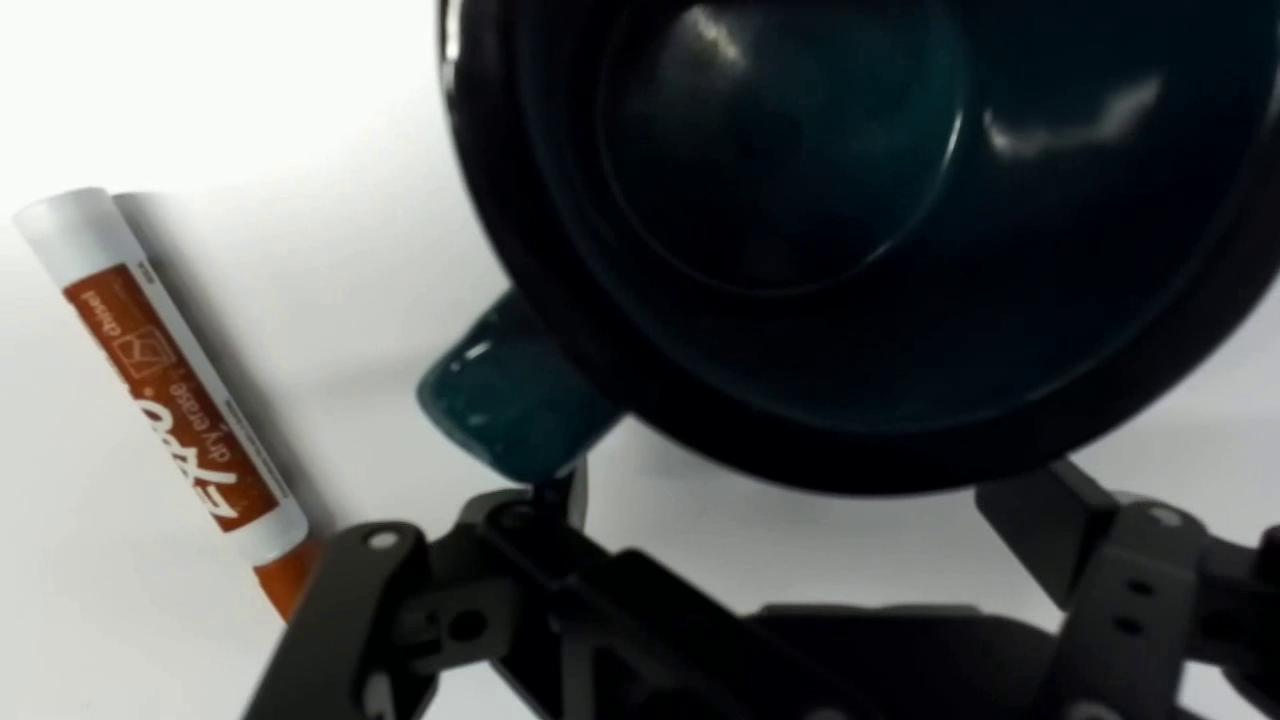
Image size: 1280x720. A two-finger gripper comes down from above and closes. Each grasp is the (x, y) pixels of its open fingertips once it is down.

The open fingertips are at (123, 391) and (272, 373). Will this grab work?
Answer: Yes

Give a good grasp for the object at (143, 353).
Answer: [[139, 436], [281, 376]]

